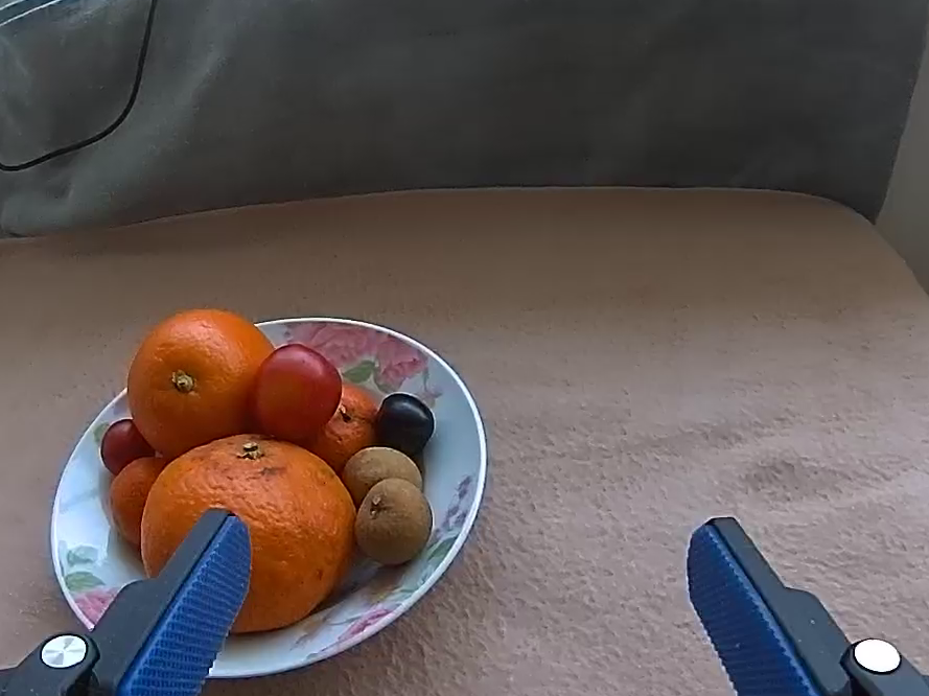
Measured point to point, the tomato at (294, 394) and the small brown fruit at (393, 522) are 58 millimeters apart.
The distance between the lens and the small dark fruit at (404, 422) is 242 millimeters.
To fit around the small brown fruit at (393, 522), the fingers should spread 24 millimeters.
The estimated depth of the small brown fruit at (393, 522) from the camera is 198 millimeters.
